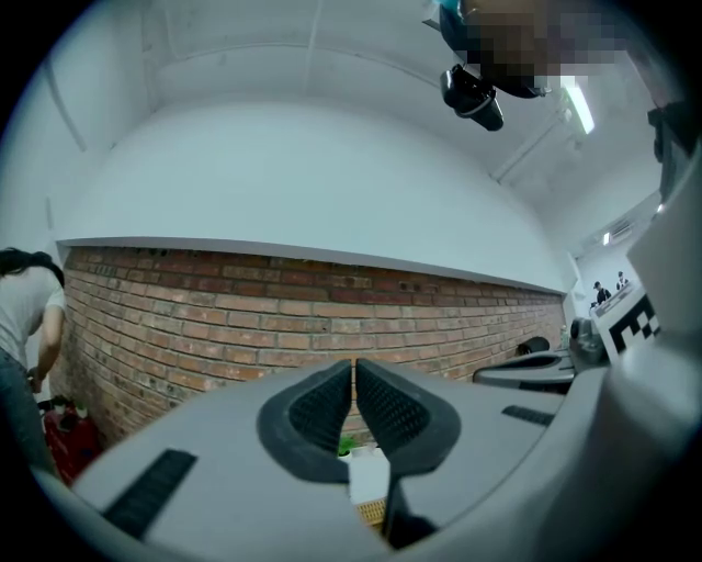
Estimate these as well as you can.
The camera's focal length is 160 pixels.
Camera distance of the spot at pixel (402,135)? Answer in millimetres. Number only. 1026
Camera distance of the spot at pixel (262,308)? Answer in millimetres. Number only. 526
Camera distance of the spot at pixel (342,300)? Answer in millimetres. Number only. 613
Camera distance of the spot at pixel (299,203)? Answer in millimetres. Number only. 542
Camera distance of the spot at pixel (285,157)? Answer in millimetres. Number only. 612
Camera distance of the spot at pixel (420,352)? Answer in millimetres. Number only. 620
